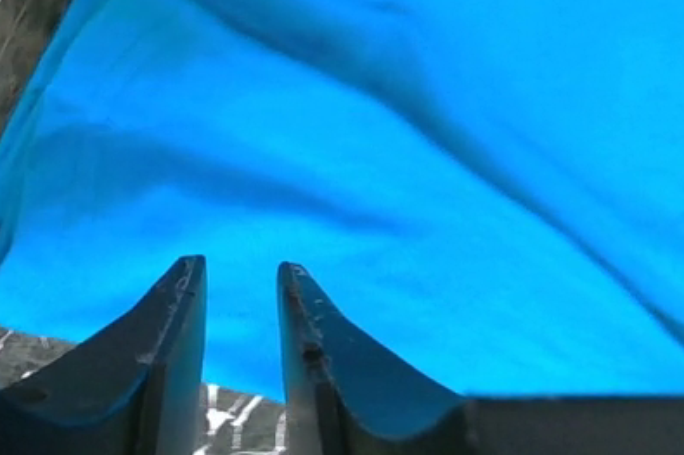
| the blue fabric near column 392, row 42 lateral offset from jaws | 4 cm to the right |
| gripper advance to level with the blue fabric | 8 cm |
